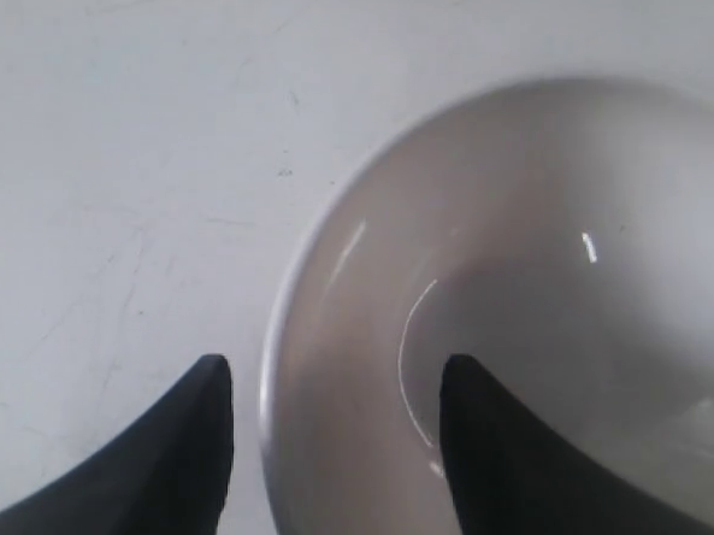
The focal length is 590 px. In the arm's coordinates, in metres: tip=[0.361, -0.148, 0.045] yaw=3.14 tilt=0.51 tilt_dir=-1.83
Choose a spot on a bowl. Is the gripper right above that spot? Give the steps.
Bowl: at (531, 235)
Where the gripper would land: (330, 389)
Offset right in the image ≈ 0.050 m
Offset up in the image ≈ 0.036 m
Image right, in the arm's axes = (cos(yaw), sin(yaw)) = (cos(3.14), sin(3.14)) = (-1.000, 0.002)
Image up, in the arm's axes = (-sin(yaw), cos(yaw)) = (-0.002, -1.000)
Move = offset right * image right + offset up * image up = 0.050 * (-1.000, 0.002) + 0.036 * (-0.002, -1.000) = (-0.050, -0.036) m
Target = tip + move = (0.361, -0.148) + (-0.050, -0.036) = (0.311, -0.184) m
Distance to move = sqrt((-0.050)^2 + (-0.036)^2) = 0.062 m
Lined up (within 0.02 m)? 0.062 >= 0.02, so no
